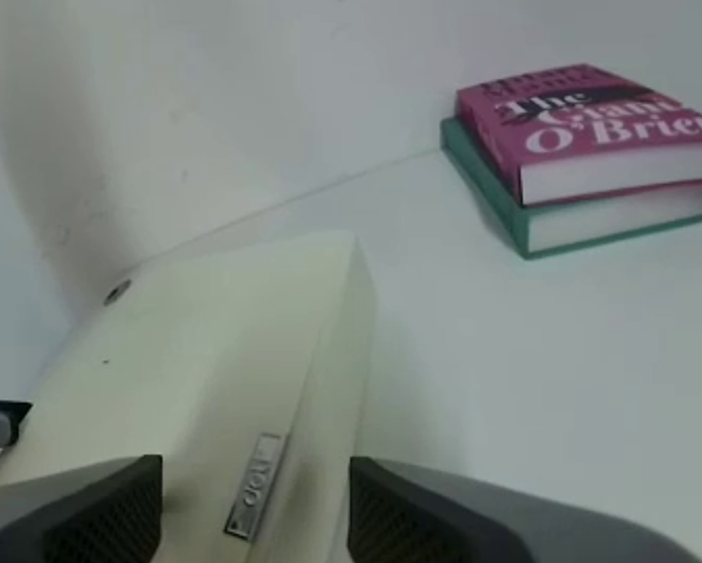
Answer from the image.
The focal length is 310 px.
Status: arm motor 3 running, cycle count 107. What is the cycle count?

107 cycles.

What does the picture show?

A gripper's dark fingers are near a pale file box or binder with a metal label, with two stacked books beyond it on a white surface.

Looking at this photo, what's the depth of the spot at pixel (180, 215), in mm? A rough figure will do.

Close to 471 millimetres.

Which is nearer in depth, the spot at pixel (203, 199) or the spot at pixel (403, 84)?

The spot at pixel (403, 84) sits closer.

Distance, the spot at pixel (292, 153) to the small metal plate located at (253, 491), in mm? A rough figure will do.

About 415 millimetres, straight-line.

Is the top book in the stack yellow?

No, it's pinkish-purple.

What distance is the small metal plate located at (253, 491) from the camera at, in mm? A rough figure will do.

Looks like 84 millimetres.

